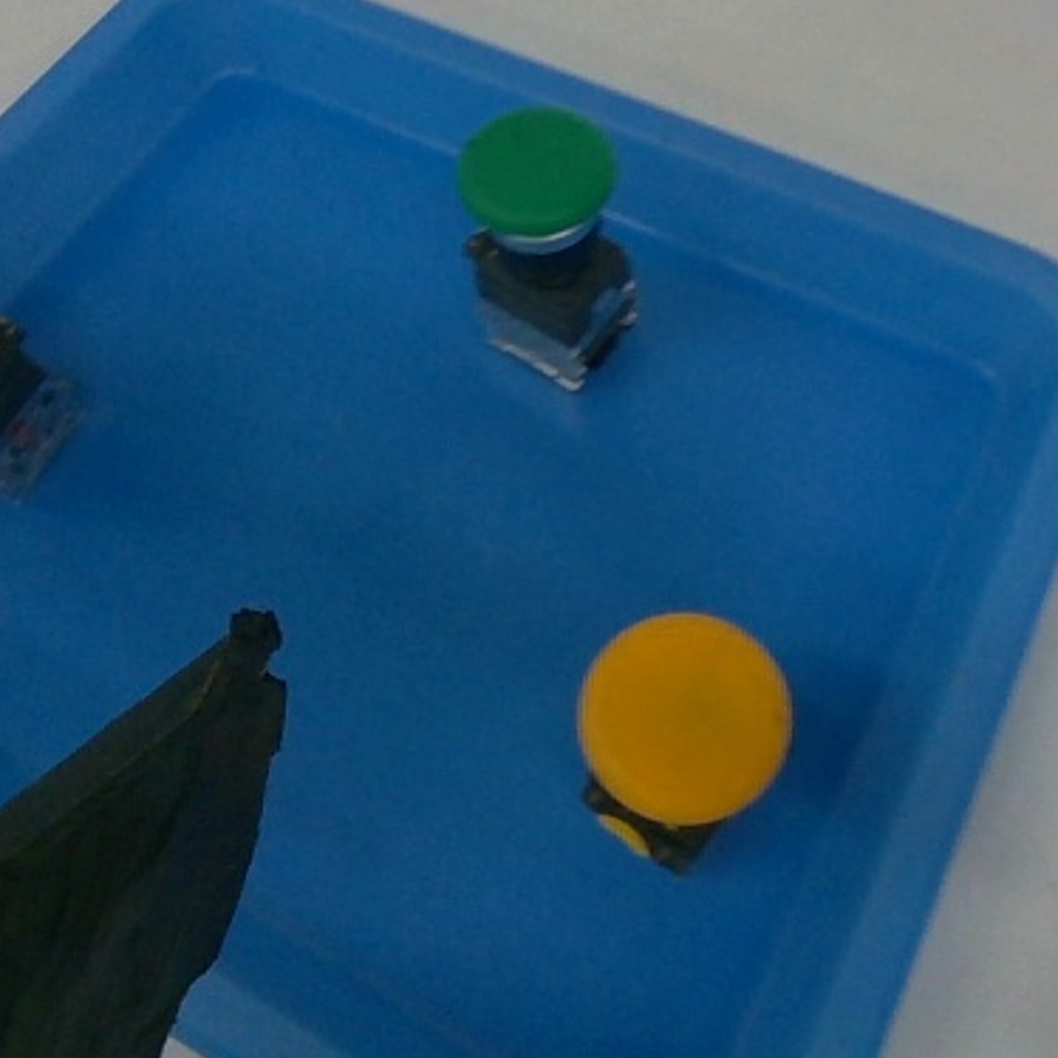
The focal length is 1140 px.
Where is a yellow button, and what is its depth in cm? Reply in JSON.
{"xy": [683, 719], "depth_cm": 21.8}
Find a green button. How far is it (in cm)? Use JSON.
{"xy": [538, 179], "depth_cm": 28.4}
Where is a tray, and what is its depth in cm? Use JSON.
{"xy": [284, 533], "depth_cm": 32.0}
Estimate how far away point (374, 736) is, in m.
0.291
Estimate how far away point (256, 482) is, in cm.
32.9
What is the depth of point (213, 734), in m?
0.085
